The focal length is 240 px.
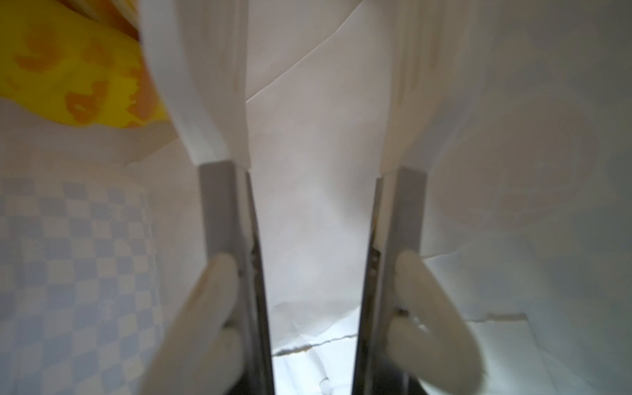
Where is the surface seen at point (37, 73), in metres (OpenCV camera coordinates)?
(-0.122, -0.051, 0.102)

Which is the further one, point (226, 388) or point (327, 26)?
point (327, 26)

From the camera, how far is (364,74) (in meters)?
0.154

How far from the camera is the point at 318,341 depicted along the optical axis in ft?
0.574

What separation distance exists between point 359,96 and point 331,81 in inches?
0.84

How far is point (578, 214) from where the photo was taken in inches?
5.77

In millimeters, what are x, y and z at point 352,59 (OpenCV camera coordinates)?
(24, -84, 153)

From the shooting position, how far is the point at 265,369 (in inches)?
2.60

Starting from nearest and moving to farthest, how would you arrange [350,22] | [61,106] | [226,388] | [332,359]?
[226,388], [61,106], [350,22], [332,359]

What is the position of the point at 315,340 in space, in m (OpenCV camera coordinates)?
(-0.001, 0.098, 0.176)

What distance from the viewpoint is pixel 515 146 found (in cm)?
14.4

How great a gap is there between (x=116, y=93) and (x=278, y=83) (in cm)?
9.4

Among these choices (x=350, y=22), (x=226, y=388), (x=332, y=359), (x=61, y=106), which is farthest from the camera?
(x=332, y=359)

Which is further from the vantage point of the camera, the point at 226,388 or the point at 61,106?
the point at 61,106

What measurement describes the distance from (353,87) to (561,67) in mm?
110

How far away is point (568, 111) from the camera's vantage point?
0.432 feet

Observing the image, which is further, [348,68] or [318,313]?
[318,313]

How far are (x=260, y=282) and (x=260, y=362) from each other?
1.9 centimetres

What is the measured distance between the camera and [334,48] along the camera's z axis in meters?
0.154

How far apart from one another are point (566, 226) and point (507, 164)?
2.07 inches

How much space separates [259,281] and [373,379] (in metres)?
0.039

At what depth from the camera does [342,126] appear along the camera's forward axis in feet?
0.538

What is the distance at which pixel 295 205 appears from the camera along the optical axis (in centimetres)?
17.5
